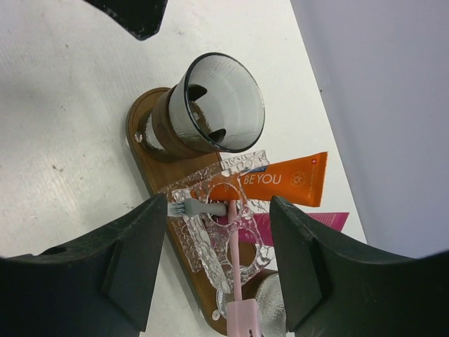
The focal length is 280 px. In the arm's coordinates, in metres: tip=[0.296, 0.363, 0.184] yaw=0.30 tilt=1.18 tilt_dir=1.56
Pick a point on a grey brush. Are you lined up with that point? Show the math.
Grey brush: pixel (191, 207)
Going straight down, the gripper lands at: (197, 204)
Gap right in the image ~ -0.007 m
Gap up in the image ~ -0.002 m
Image right, in the arm's axes = (cos(yaw), sin(yaw)) = (cos(0.30), sin(0.30)) = (0.955, 0.296)
Image up, in the arm's axes = (-sin(yaw), cos(yaw)) = (-0.296, 0.955)
Move = gap right * image right + gap up * image up = -0.007 * (0.955, 0.296) + (-0.002) * (-0.296, 0.955) = (-0.006, -0.004) m
Target = tip + move = (0.296, 0.363) + (-0.006, -0.004) = (0.290, 0.359) m
Distance to move = sqrt((-0.006)**2 + (-0.004)**2) = 0.007 m
Lined up (within 0.02 m)? 0.007 < 0.02, so yes
